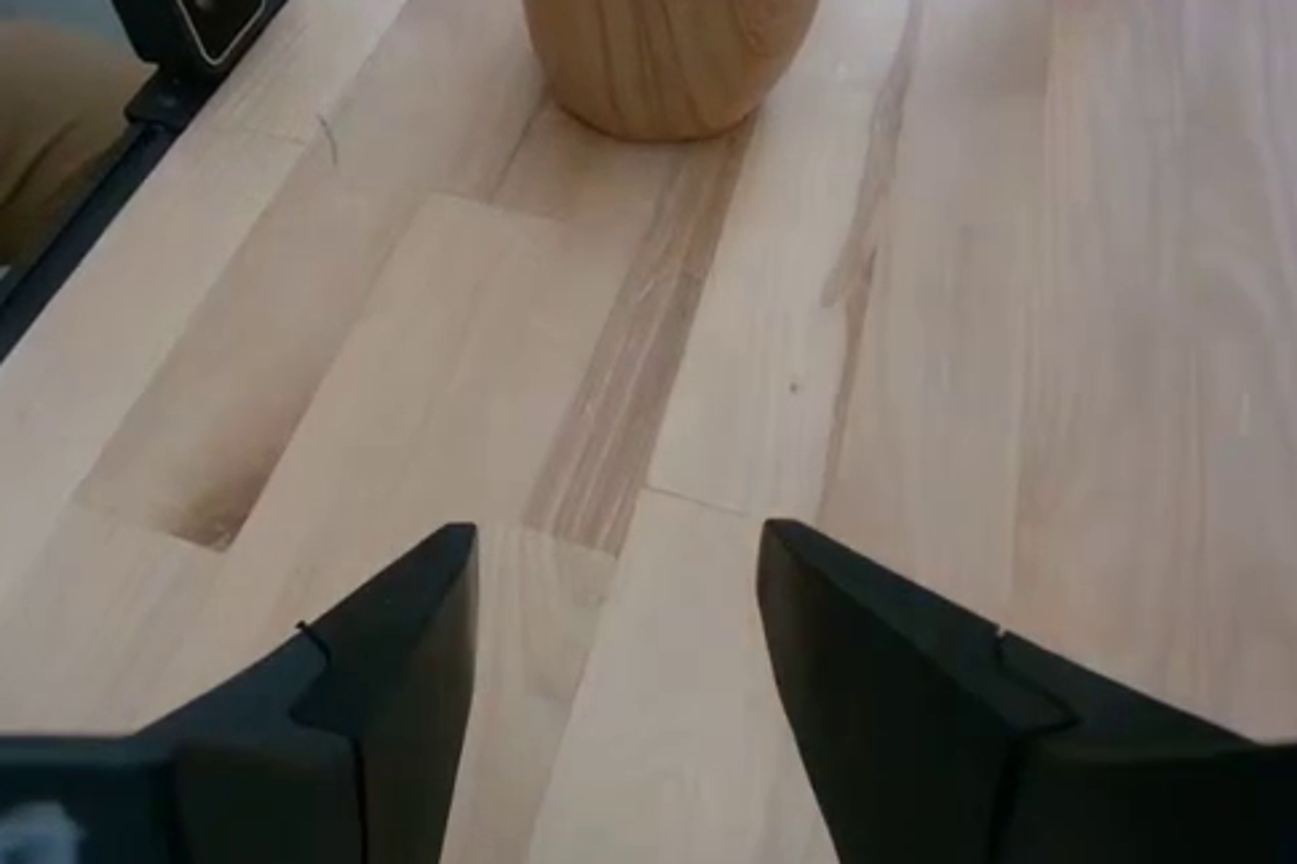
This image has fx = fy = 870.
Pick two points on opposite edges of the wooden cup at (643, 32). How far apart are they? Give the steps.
Real size ≈ 8.5 cm
Edges: (528, 32), (806, 32)
Size in the image = 806 − 528 = 278 px
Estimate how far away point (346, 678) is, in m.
0.07
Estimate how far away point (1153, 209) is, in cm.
27.6
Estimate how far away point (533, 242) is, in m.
0.27
